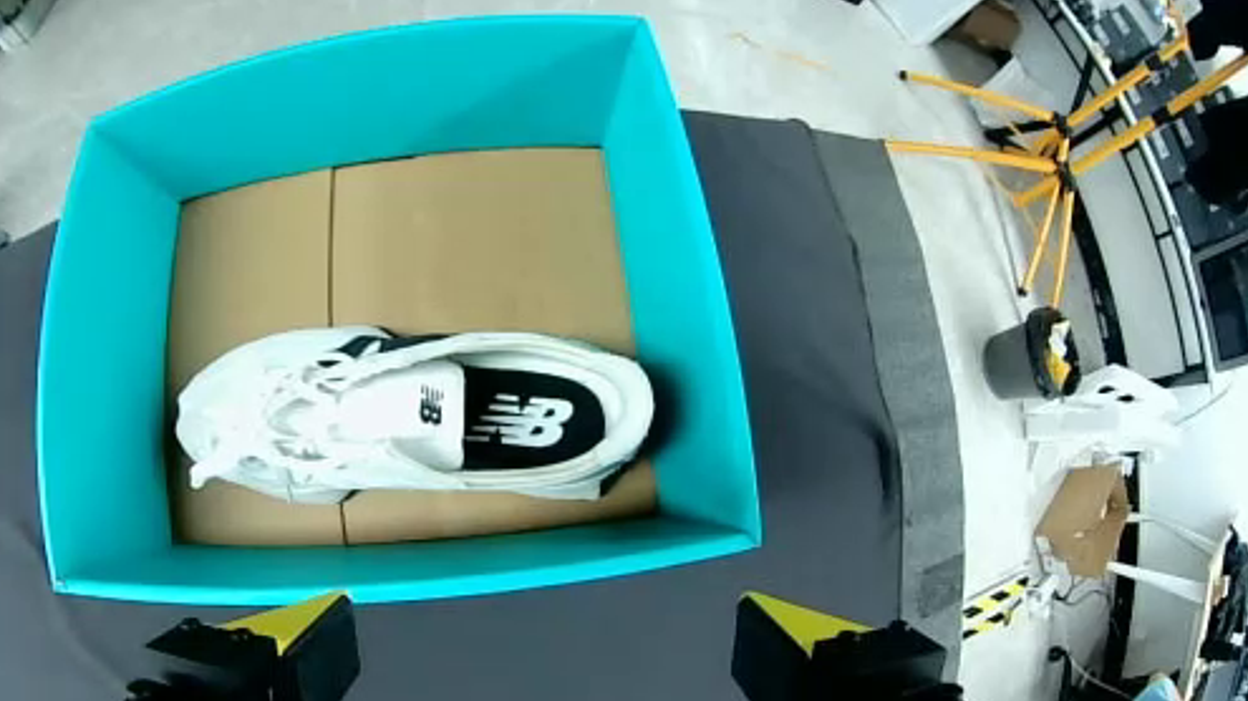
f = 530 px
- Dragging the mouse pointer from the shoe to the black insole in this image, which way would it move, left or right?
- Right
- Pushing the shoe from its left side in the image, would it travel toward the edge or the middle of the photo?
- The middle
